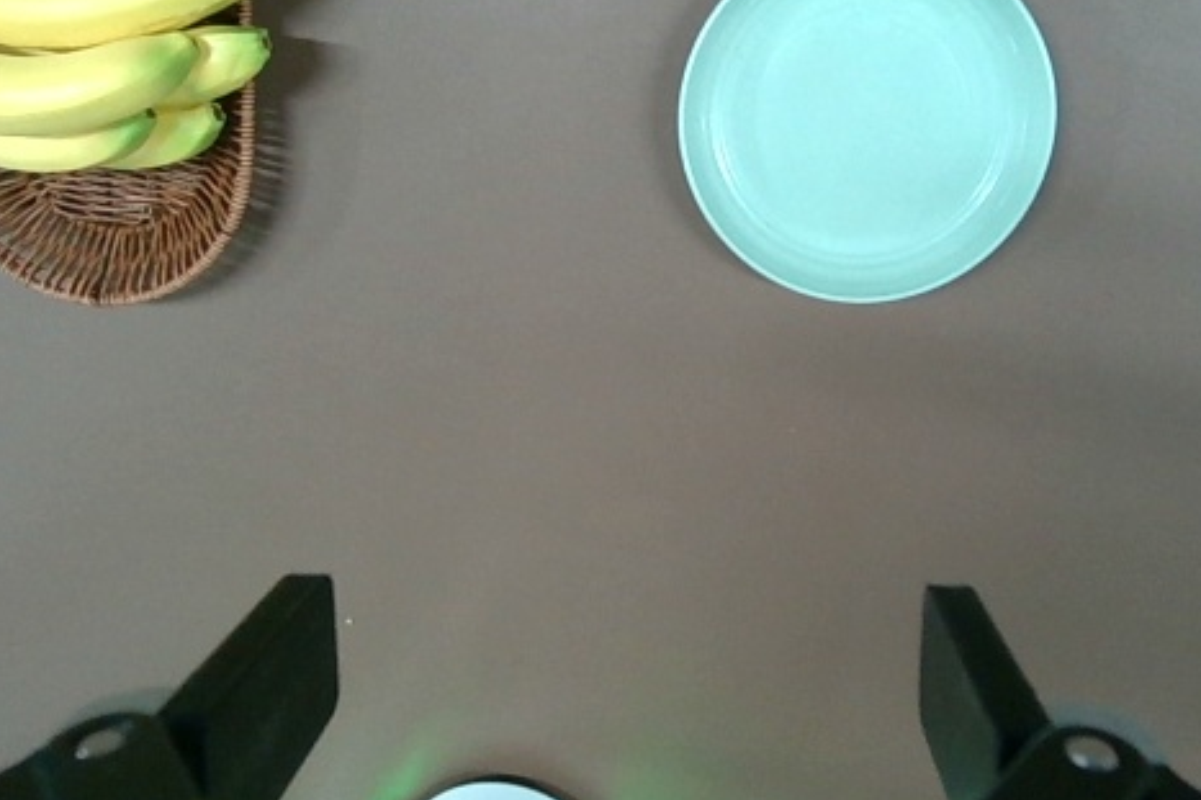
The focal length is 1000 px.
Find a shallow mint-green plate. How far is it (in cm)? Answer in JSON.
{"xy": [870, 83], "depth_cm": 54.4}
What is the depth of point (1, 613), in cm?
67.0
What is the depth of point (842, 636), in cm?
63.5
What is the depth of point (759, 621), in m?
0.64
